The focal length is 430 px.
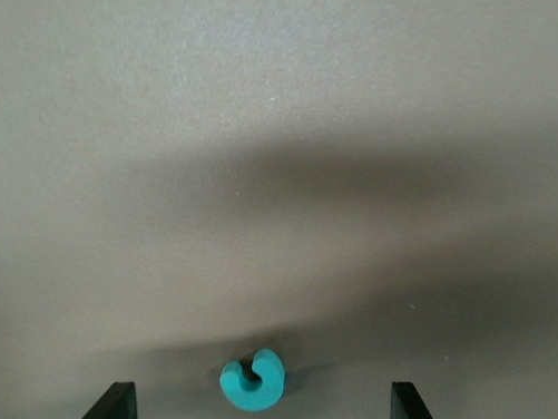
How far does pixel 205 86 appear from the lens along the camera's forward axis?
152 mm

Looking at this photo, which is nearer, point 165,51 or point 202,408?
point 165,51

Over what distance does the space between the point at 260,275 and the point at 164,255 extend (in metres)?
0.038

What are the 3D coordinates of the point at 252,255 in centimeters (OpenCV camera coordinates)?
(-1.0, 1.8, 16.4)

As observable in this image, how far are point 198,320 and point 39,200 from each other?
0.076 meters

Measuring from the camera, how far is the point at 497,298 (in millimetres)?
162

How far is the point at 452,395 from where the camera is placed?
0.566 ft

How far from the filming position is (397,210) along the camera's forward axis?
15.7cm

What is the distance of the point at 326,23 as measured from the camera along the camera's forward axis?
0.145m

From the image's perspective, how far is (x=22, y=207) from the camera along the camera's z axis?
16.6cm

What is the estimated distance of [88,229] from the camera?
166mm

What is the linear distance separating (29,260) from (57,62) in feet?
0.248

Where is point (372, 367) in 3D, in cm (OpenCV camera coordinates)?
(3.8, 6.4, 17.2)

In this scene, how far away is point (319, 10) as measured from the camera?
5.67 inches

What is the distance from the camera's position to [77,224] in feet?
0.544

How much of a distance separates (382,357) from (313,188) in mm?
74

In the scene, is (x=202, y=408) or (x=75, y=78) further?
(x=202, y=408)

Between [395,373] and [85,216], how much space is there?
13.7cm

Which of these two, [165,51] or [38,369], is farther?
[38,369]

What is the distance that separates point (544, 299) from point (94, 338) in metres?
0.180

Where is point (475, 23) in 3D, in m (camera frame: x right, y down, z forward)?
(0.065, -0.061, 0.142)
